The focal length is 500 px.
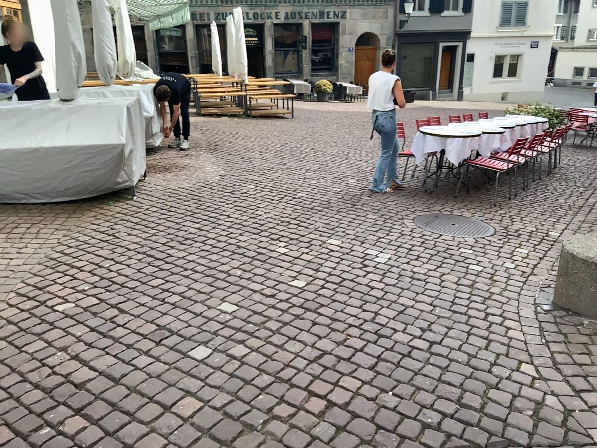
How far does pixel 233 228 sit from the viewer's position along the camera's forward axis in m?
4.37

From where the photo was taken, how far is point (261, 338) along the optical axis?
262 cm

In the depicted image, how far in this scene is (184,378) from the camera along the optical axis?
226cm

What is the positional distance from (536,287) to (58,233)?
3.71 meters

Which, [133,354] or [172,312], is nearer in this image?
[133,354]

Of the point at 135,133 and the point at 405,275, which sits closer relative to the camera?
the point at 405,275

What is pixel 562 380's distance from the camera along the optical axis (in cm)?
238

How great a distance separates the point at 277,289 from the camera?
10.6 ft

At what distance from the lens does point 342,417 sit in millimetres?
2057

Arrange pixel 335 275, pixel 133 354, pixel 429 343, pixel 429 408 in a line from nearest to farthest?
pixel 429 408 → pixel 133 354 → pixel 429 343 → pixel 335 275

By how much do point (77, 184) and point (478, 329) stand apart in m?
3.81

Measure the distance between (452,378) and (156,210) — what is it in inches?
131

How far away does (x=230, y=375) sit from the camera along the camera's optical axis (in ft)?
7.53

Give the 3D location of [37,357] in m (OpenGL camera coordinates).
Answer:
(-1.22, -0.63, -2.38)

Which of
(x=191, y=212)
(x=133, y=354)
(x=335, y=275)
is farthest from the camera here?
(x=191, y=212)

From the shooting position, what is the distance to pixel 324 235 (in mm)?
4340

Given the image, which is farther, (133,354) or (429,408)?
(133,354)

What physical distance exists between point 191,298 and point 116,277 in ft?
2.00

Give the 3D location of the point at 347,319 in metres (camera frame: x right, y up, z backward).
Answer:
(0.31, -0.55, -2.88)

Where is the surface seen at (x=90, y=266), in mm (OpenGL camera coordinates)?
(-1409, -290, -3461)

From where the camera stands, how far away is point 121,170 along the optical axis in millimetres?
4848

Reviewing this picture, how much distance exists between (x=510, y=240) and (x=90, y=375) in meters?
3.71

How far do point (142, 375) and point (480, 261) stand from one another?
9.10 feet
